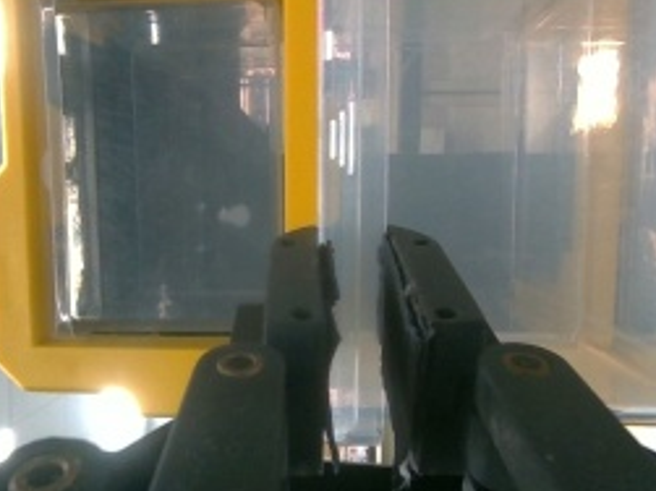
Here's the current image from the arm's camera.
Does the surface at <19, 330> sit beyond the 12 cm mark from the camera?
Yes.

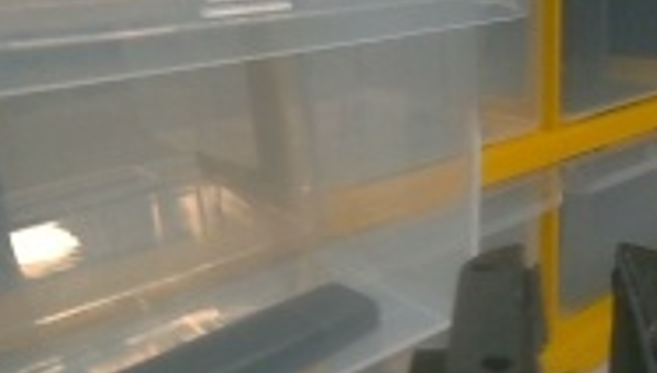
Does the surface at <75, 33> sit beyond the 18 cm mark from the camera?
No.

